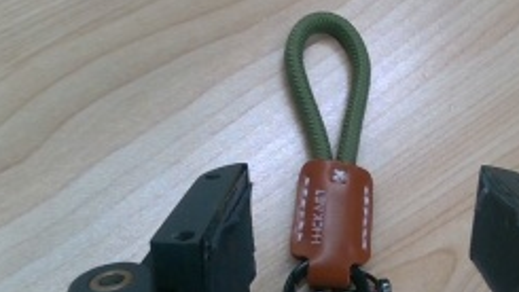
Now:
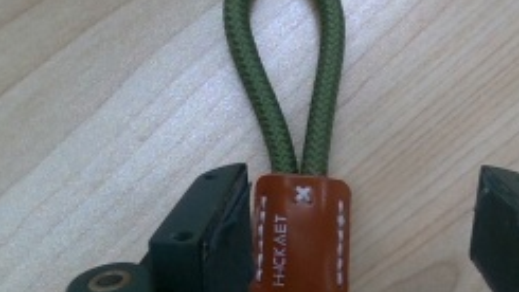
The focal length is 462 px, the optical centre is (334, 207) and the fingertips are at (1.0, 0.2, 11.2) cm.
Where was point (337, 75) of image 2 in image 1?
[365, 101]
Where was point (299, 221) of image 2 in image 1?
[336, 195]
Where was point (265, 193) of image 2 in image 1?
[309, 174]
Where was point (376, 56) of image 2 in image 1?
[391, 95]
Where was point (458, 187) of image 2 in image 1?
[455, 193]
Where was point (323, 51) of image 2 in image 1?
[354, 85]
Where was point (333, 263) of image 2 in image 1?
[360, 232]
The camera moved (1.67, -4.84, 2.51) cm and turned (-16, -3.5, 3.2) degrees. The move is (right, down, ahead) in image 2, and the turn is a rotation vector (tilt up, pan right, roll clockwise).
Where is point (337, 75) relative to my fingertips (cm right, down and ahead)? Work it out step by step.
Match in image 1: (365, 101)
Lens distortion: small
With the camera's turn undone = (365, 101) rotated by (16, 3.5, -3.2) degrees = (388, -52)
Disparity in y = -52 − 75 = -127 px
Pixels from centre = -52 − 207 = -259 px
Depth = (focal length × move down − pixels from centre × move ahead) ÷ disparity = (462 × (-4.84) − (-259) × 2.51) ÷ (-127) = (-2236.08 − (-650.09)) ÷ (-127) = -1585.99 ÷ (-127) = 12.5 cm
Right of the camera = (x − centre x) × depth ÷ focal length = (337 − 334) × 12.5 ÷ 462 = 0.1 cm
Down from the camera = (y − centre y) × depth ÷ focal length = (75 − 207) × 12.5 ÷ 462 = -3.6 cm
Offset = (right, down, depth) − fingertips = (0.1, -3.6, 12.5) − (1.0, 0.2, 11.2) = (-0.9, -3.8, 1.3) cm
Would closing now pinch that exact spot? no
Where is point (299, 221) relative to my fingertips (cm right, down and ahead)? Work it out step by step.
Match in image 1: (336, 195)
Lens distortion: small
With the camera's turn undone = (336, 195) rotated by (16, 3.5, -3.2) degrees = (361, 60)
Disparity in y = 60 − 221 = -161 px
Pixels from centre = 60 − 207 = -147 px
Depth = (focal length × move down − pixels from centre × move ahead) ÷ disparity = (462 × (-4.84) − (-147) × 2.51) ÷ (-161) = (-2236.08 − (-368.97)) ÷ (-161) = -1867.11 ÷ (-161) = 11.6 cm
Right of the camera = (x − centre x) × depth ÷ focal length = (299 − 334) × 11.6 ÷ 462 = -0.9 cm
Down from the camera = (y − centre y) × depth ÷ focal length = (221 − 207) × 11.6 ÷ 462 = 0.4 cm
Offset = (right, down, depth) − fingertips = (-0.9, 0.4, 11.6) − (1.0, 0.2, 11.2) = (-1.9, 0.2, 0.4) cm
Would closing now pinch that exact spot? yes
